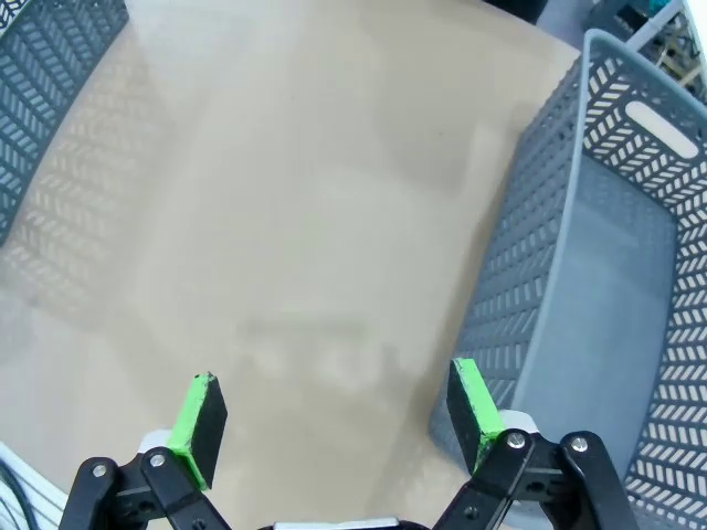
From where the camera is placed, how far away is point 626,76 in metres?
0.222

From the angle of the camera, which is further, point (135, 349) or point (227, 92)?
point (227, 92)

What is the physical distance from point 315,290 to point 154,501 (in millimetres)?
204

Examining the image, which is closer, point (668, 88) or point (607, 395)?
point (668, 88)

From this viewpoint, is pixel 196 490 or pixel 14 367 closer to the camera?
pixel 196 490

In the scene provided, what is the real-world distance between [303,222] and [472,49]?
0.244 metres

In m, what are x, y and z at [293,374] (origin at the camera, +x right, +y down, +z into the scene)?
(-0.040, 0.068, 0.265)

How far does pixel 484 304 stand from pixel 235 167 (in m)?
0.206

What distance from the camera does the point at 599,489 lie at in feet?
0.230

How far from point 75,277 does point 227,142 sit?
0.529 ft

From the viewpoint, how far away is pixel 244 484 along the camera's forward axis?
9.67 inches

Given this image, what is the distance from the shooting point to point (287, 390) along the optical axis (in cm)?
26.2

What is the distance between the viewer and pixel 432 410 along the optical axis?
0.268m

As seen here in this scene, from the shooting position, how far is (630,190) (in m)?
0.319

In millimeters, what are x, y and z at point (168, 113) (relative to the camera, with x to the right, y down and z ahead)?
(-155, -136, 295)

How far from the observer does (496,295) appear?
23.7 cm

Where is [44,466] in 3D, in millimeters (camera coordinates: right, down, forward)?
(-249, 155, 227)

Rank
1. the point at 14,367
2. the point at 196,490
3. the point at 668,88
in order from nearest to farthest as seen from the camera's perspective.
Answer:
the point at 196,490, the point at 668,88, the point at 14,367

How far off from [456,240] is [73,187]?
12.50 inches

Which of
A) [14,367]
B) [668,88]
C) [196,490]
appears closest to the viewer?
[196,490]

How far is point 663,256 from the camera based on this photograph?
1.013ft

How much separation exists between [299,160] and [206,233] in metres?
0.089

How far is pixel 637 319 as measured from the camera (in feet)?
0.959
